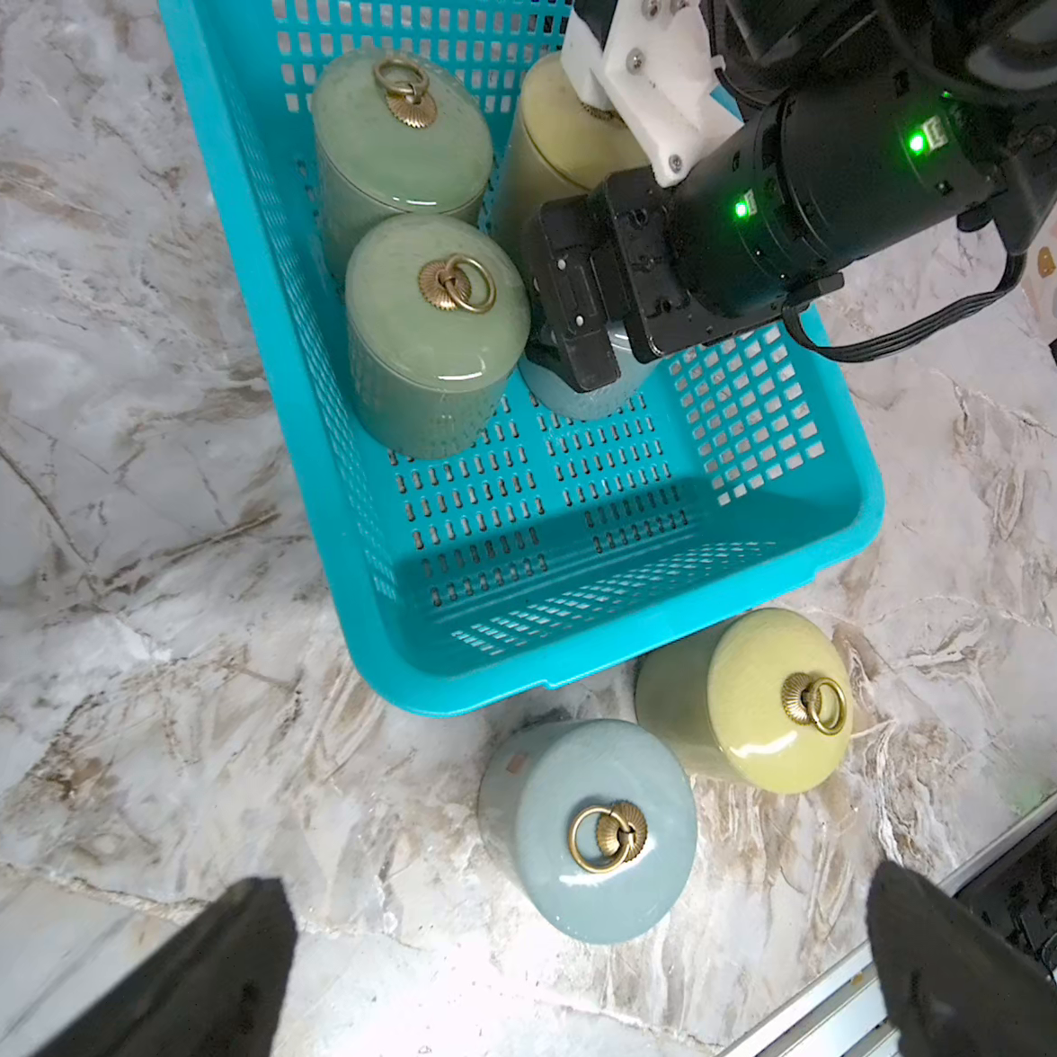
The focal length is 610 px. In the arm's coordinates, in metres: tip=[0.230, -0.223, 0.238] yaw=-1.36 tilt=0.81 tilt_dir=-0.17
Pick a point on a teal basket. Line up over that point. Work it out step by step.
Teal basket: pixel (528, 559)
Where the gripper would land: (416, 790)
Error right in the picture ≈ 0.053 m
Error up in the picture ≈ 0.113 m
Picture right, in the arm's axes = (cos(yaw), sin(yaw)) = (cos(-1.36), sin(-1.36)) = (0.209, -0.978)
Picture up, in the arm's axes = (-sin(yaw), cos(yaw)) = (0.978, 0.209)
Move = error right · picture right + error up · picture up = 0.053 · (0.209, -0.978) + 0.113 · (0.978, 0.209) = (0.122, -0.028) m
Goal = tip + move = (0.230, -0.223) + (0.122, -0.028) = (0.352, -0.251) m
Distance to move = √(0.122² + (-0.028)²) = 0.125 m
Lined up to begin with (within 0.02 m)? 0.125 ≥ 0.02, so no
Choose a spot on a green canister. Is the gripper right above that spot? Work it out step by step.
Green canister: pixel (402, 128)
Where the gripper would land: (416, 790)
Error right in the picture ≈ -0.035 m
Error up in the picture ≈ 0.261 m
Picture right, in the arm's axes = (cos(yaw), sin(yaw)) = (cos(-1.36), sin(-1.36)) = (0.209, -0.978)
Picture up, in the arm's axes = (-sin(yaw), cos(yaw)) = (0.978, 0.209)
Move = error right · picture right + error up · picture up = -0.035 · (0.209, -0.978) + 0.261 · (0.978, 0.209) = (0.248, 0.089) m
Goal = tip + move = (0.230, -0.223) + (0.248, 0.089) = (0.478, -0.134) m
Distance to move = √(0.248² + 0.089²) = 0.263 m
Lined up (within 0.02 m)? 0.263 ≥ 0.02, so no
